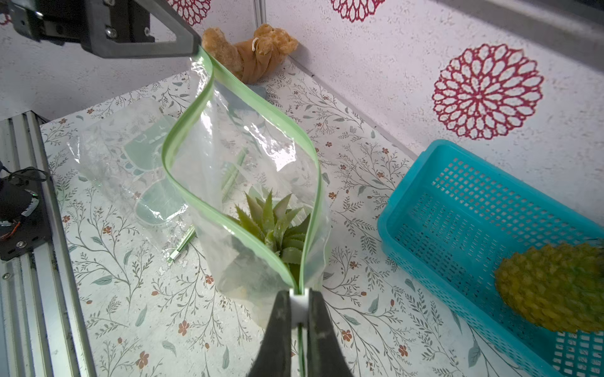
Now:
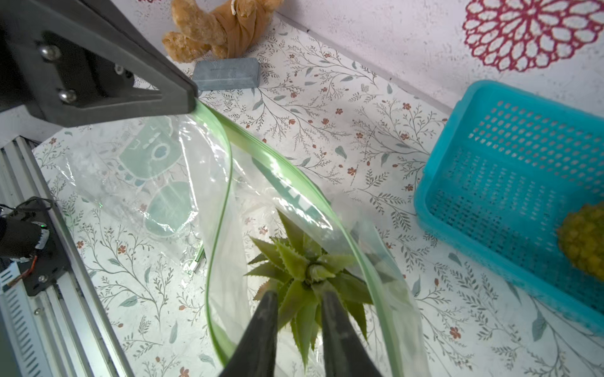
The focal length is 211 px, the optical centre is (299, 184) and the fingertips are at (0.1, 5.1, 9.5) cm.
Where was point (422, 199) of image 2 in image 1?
[384, 223]
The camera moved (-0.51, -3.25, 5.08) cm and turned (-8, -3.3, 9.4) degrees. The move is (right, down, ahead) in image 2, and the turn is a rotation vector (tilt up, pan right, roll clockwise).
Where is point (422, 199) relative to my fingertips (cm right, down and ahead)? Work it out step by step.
Same point in image 1: (384, 223)
Lens distortion: small
With the camera's turn undone = (384, 223) rotated by (8, 3.3, -9.4) degrees = (400, 178)
Shift in x = 400 - 422 = -22 px
Pixels from centre = 400 - 299 = 101 px
Depth = (focal length × move right - pixels from centre × move ahead) / shift = (211 × (-0.51) - 101 × 5.08) / (-22) = (-107.61 - 513.08) / (-22) = -620.69 / (-22) = 28.2 cm
Right of the camera = (x - centre x) × depth / focal length = (422 - 299) × 28.2 / 211 = 16.4 cm
Down from the camera = (y - centre y) × depth / focal length = (199 - 184) × 28.2 / 211 = 2.0 cm
From the fingertips = (right, down, depth) - fingertips = (16.4, 2.0, 28.2) - (0.1, 5.1, 9.5) = (16.3, -3.1, 18.7) cm
Would the fingertips close on that exact spot? no
